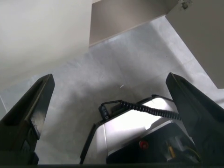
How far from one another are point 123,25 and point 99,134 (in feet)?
1.293

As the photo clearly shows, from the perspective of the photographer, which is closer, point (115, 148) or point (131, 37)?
point (115, 148)

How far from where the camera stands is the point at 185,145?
19.42 inches

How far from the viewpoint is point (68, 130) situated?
61.2cm

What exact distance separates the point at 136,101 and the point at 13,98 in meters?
0.500

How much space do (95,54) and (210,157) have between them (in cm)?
58.6

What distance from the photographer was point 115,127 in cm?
48.6

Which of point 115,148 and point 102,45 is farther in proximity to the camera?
point 102,45

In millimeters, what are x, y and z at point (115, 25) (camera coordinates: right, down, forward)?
(14, -211, 556)

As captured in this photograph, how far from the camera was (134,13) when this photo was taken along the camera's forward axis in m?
0.574

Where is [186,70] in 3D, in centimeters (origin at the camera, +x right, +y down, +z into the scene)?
(36.0, -6.4, 76.1)

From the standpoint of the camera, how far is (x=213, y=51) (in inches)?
23.89

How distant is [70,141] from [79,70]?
299 millimetres

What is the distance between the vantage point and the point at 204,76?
792mm

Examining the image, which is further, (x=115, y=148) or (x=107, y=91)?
(x=107, y=91)

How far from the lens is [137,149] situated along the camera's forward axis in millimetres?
480

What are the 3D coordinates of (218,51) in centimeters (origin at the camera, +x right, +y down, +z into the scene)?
(39.1, -12.1, 58.8)

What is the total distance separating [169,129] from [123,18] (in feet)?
1.385

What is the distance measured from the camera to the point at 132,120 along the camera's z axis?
1.621 ft

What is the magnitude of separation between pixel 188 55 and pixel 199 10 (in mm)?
247

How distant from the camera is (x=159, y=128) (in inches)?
19.90
